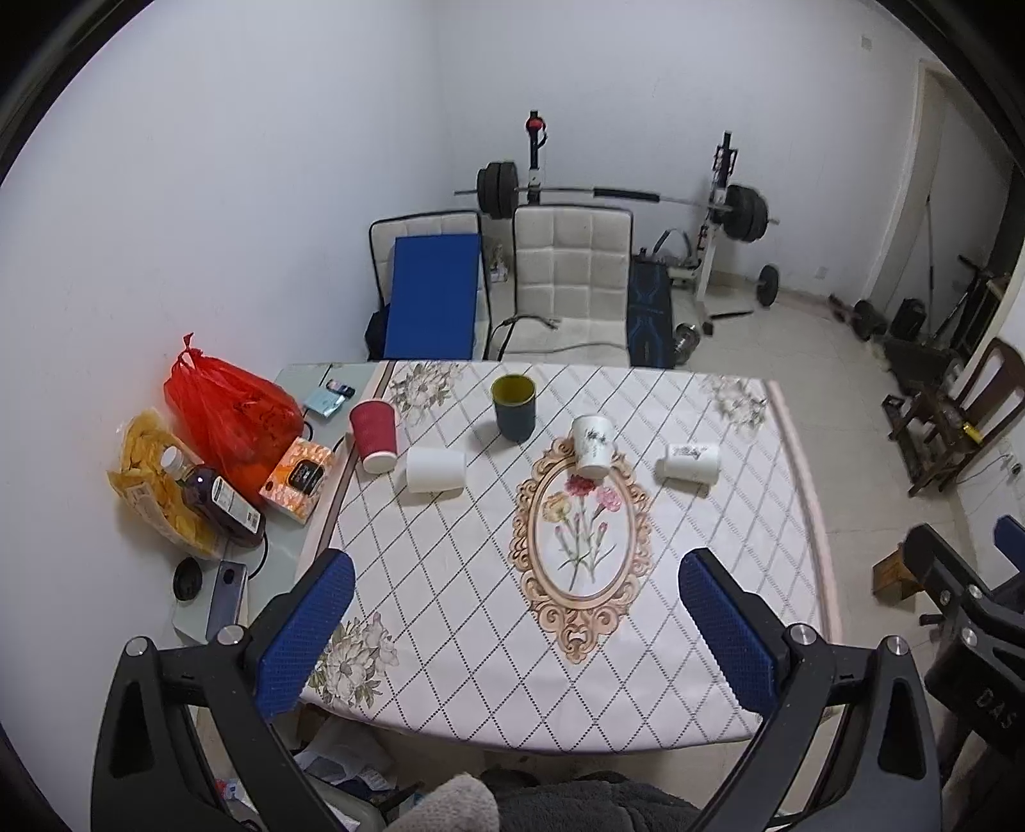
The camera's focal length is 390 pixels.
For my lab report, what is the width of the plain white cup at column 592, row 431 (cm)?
6.8 cm
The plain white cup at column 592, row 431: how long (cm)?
11.0 cm
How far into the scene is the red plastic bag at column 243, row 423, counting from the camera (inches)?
24.3 in
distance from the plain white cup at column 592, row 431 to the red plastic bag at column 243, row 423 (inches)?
25.6 in
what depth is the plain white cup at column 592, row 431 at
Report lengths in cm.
65.4 cm
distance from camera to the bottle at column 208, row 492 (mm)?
483 mm
